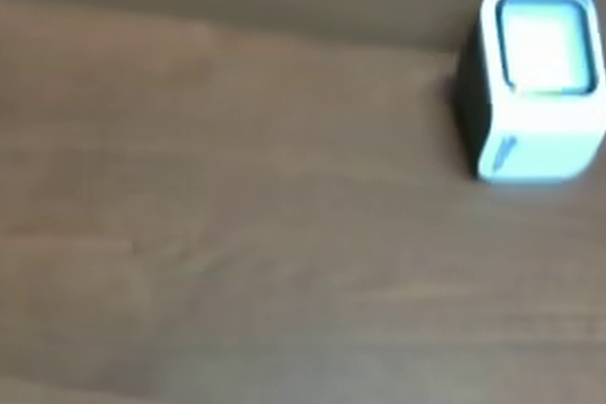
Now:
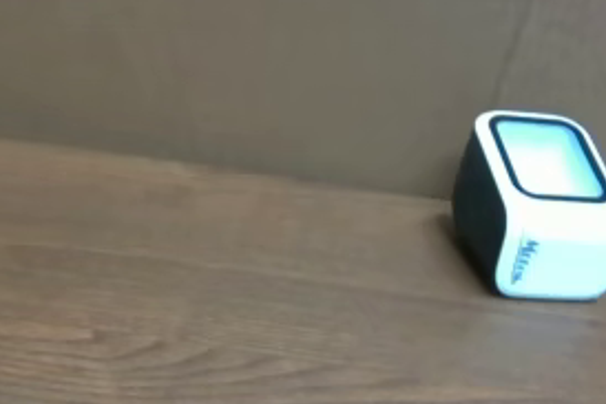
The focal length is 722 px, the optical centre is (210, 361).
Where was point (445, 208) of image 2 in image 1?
[452, 69]
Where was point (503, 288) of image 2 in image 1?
[484, 175]
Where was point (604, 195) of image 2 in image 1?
[591, 85]
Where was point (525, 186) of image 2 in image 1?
[515, 82]
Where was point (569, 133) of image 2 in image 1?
[574, 11]
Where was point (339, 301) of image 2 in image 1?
[337, 195]
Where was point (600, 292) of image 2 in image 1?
[573, 174]
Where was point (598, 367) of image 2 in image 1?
[550, 258]
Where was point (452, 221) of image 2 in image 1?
[454, 91]
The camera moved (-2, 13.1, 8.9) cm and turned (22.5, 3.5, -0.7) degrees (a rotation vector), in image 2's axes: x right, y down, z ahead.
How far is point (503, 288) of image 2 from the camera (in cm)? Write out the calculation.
Match in image 1: (484, 175)
Lens distortion: small
Without the rotation = (484, 175) rotated by (-22.5, -3.5, 0.7) degrees = (430, 467)
Disparity in y = 467 - 288 = 179 px
Pixels from centre = 467 - 361 = 106 px
Depth = (focal length * move down - pixels from centre * move ahead) / disparity = (722 * 13.1 - 106 * 8.9) / 179 = (9458.2 - 943.4) / 179 = 8514.8 / 179 = 47.6 cm
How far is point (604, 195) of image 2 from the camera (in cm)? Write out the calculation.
Match in image 1: (591, 85)
Lens distortion: small
Without the rotation = (591, 85) rotated by (-22.5, -3.5, 0.7) degrees = (516, 388)
Disparity in y = 388 - 195 = 193 px
Pixels from centre = 388 - 361 = 27 px
Depth = (focal length * move down - pixels from centre * move ahead) / disparity = (722 * 13.1 - 27 * 8.9) / 193 = (9458.2 - 240.3) / 193 = 9217.9 / 193 = 47.8 cm
